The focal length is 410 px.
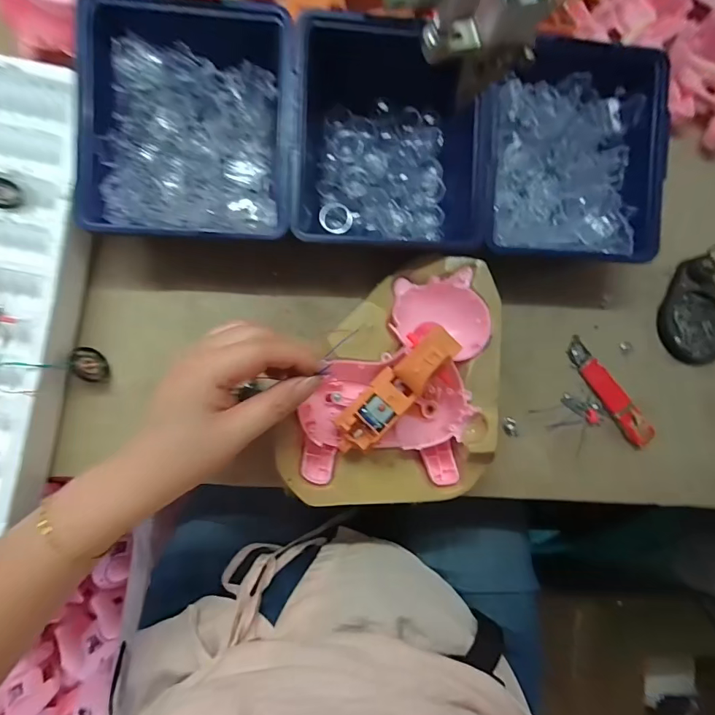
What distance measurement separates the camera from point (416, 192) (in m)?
0.351

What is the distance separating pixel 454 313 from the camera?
1.025ft

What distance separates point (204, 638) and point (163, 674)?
37 millimetres

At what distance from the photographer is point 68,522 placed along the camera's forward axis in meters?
0.218

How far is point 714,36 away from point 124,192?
531 millimetres

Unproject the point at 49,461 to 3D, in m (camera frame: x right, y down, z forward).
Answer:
(-0.230, 0.078, 0.304)

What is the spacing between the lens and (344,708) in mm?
204

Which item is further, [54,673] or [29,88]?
[54,673]

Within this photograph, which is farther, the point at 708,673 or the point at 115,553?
the point at 708,673

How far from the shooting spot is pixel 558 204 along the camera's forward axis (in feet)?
1.150

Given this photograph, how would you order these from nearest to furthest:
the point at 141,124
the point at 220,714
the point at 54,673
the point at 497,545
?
1. the point at 220,714
2. the point at 141,124
3. the point at 497,545
4. the point at 54,673

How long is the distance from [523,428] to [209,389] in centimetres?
26.1

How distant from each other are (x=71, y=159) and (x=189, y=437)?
0.215 m

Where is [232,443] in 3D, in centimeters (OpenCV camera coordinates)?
(-6.7, 4.6, 21.8)

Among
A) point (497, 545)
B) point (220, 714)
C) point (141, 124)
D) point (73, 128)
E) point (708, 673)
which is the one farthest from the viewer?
point (708, 673)

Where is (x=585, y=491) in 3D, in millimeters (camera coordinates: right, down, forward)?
(197, 116, 352)

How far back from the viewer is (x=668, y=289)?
37.5cm

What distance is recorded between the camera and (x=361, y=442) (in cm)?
26.6

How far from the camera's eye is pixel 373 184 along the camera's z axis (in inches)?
13.62

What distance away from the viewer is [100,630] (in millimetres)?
621

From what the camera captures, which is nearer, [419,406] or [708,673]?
[419,406]

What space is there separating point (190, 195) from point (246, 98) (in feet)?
0.291

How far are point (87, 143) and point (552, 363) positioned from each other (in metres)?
0.394
